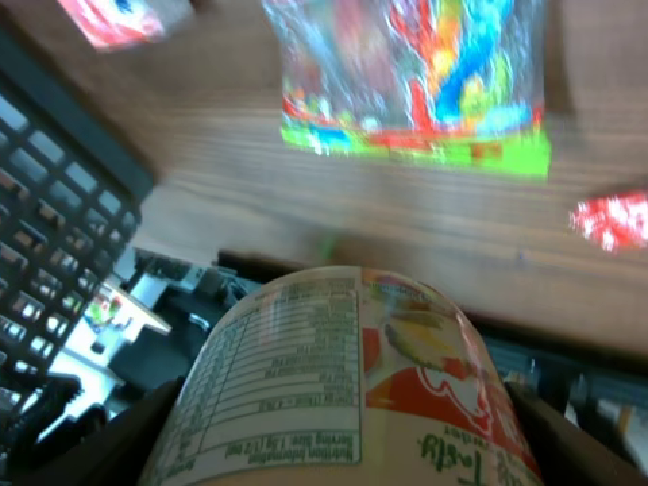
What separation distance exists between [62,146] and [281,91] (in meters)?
0.23

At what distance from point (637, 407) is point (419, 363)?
36.4 cm

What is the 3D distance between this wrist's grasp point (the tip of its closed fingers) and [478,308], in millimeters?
294

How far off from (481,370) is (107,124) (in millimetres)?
426

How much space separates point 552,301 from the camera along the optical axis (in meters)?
0.30

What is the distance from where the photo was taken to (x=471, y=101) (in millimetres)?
171

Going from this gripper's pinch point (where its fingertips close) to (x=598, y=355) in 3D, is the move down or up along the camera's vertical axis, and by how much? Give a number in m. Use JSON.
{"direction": "down", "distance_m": 0.053}

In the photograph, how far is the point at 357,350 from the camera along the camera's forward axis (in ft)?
0.24

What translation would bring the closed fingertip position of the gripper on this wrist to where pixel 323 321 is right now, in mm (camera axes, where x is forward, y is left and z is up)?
(-15, 4, 20)

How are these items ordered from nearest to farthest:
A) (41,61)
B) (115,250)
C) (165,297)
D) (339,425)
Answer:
(339,425), (41,61), (115,250), (165,297)

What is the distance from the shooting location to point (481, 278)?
1.054ft

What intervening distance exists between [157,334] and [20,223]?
6.906 ft

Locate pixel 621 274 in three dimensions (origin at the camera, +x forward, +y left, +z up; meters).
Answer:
(0.247, -0.174, -0.019)

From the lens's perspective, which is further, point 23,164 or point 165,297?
point 165,297

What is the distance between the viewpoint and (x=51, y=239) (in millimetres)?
377

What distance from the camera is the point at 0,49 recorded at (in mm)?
352

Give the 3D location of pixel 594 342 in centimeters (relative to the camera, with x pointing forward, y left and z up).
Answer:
(31.8, -20.3, -7.4)

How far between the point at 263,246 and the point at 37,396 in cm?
23.3

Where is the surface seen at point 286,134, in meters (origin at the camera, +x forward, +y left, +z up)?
(0.249, 0.021, 0.061)

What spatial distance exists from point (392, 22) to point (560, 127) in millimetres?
92

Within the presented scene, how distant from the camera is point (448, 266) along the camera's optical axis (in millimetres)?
331

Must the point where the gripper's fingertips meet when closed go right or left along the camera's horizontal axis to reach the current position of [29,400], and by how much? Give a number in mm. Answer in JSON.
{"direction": "left", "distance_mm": 222}

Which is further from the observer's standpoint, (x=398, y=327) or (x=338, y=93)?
(x=338, y=93)

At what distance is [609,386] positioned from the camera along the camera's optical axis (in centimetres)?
32.8

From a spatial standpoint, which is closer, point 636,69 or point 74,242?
point 636,69

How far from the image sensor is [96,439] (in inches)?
2.67

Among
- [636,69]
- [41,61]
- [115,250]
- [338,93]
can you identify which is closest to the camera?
[636,69]
